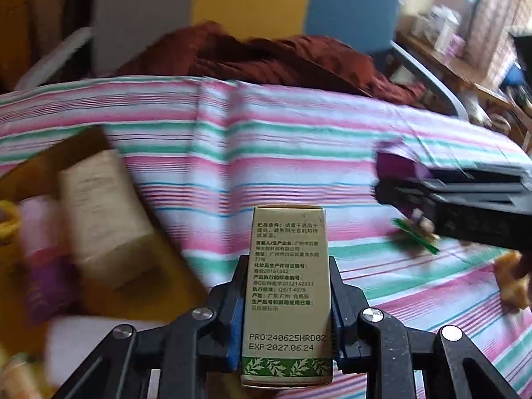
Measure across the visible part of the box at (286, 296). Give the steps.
True span: about 3.0 cm
Opposite edges: (245, 296), (330, 296)
Span in pixels = 330 - 245 = 85 px
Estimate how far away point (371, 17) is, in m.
0.807
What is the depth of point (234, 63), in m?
0.471
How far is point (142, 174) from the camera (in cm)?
25.3
